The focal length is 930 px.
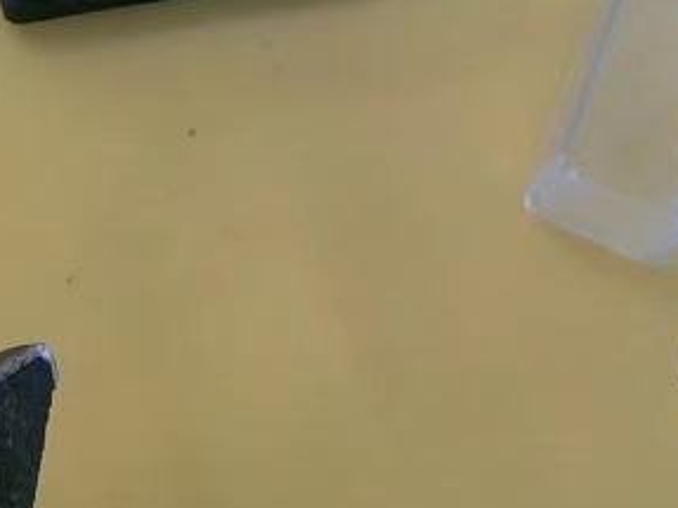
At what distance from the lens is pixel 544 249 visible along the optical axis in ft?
0.701

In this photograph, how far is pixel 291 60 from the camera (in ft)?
0.760

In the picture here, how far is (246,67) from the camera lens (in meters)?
0.230

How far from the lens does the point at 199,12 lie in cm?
23.4

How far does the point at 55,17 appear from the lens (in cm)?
22.4

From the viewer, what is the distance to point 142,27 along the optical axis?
0.230 m

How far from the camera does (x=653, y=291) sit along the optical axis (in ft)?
0.687
